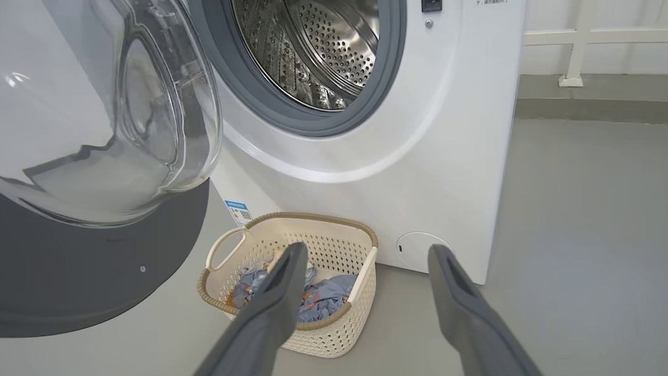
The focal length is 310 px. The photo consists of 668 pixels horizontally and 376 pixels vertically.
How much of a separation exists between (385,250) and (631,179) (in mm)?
630

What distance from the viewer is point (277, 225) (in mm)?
641

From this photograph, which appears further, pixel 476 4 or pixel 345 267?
pixel 345 267

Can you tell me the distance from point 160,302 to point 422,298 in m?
0.544

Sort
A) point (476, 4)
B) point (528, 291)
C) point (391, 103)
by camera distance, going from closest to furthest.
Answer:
point (476, 4), point (391, 103), point (528, 291)

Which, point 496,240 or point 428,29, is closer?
point 428,29

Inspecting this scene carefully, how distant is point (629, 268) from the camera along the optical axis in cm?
50.2

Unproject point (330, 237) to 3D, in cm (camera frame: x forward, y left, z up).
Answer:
(60.6, 0.8, -9.5)

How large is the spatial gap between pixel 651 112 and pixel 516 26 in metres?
0.931

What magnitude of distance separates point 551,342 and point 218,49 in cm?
67.0

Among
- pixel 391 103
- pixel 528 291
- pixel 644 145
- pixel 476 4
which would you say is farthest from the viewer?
pixel 644 145

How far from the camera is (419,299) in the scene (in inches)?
21.56

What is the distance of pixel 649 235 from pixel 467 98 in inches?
21.11

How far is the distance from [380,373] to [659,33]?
45.78 inches

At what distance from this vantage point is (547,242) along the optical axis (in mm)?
587

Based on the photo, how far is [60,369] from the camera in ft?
1.930

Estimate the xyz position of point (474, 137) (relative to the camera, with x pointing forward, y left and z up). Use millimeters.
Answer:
(368, -168, 60)

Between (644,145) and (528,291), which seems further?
(644,145)

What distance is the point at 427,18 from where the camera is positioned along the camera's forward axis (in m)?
0.333

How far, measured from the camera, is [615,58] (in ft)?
3.081

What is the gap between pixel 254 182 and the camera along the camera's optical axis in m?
0.632

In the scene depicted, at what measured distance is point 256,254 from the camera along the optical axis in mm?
628

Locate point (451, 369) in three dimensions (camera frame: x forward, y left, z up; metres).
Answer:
(0.440, -0.173, -0.268)
